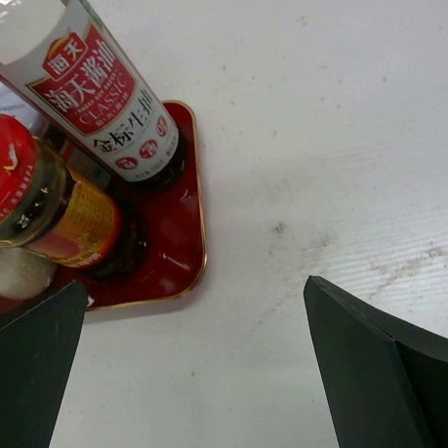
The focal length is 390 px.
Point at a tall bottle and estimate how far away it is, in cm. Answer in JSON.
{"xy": [50, 49], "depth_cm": 18.1}
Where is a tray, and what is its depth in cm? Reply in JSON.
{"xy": [171, 270], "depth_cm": 28.4}
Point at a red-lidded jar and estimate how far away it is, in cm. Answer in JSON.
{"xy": [2, 187], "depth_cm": 18.2}
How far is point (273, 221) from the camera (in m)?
0.276
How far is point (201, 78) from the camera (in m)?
0.341
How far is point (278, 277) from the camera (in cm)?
26.2
